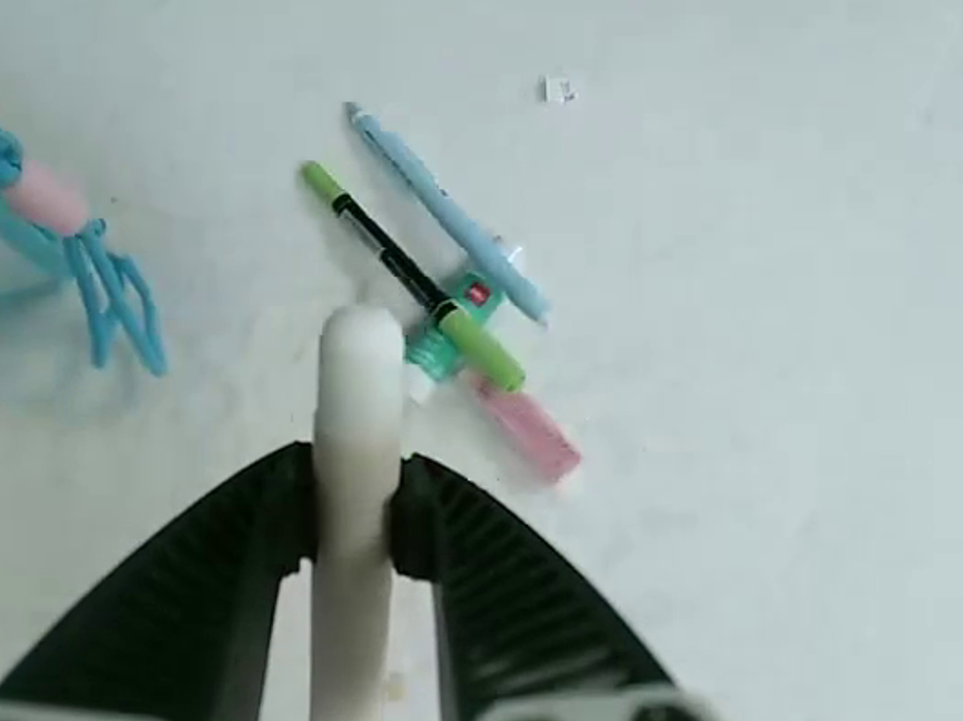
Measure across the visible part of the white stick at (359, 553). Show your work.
Real size ≈ 1.2 cm
Opposite edges: (317, 552), (388, 554)
Size in the image = √((388 − 317)² + (554 − 552)²) = 71 px
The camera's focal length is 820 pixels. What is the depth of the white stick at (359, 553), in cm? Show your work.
Distance from the camera = focal length × real size / size in the image = 820 × 1.2 / 71 = 13.9 cm
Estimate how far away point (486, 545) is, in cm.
11.2
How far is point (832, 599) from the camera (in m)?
0.33
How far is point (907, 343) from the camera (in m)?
0.36
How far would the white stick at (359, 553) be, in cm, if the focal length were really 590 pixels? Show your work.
Distance from the camera = focal length × real size / size in the image = 590 × 1.2 / 71 = 10.0 cm
